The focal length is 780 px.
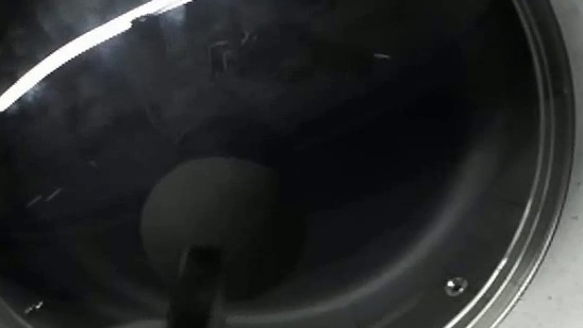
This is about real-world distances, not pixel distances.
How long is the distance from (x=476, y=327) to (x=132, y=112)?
0.189 m

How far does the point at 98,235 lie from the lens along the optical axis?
37.3 cm

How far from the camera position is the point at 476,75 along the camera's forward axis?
0.344 metres

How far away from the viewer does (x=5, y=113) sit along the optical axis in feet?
1.154

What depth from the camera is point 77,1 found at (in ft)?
1.114

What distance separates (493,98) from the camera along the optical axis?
346 millimetres

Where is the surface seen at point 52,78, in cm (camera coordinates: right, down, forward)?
(-10.7, -3.8, 35.1)

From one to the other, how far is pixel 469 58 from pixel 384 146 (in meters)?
0.057

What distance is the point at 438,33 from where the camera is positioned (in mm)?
340

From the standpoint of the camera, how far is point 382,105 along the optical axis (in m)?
0.361

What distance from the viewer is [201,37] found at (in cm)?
35.1

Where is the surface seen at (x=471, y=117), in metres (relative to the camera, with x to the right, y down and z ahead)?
(0.081, -0.021, 0.354)

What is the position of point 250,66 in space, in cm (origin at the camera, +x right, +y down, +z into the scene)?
(-1.9, -4.4, 35.7)

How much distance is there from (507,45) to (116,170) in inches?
7.30

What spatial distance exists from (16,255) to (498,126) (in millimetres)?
230

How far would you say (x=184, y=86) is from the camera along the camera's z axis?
360 mm
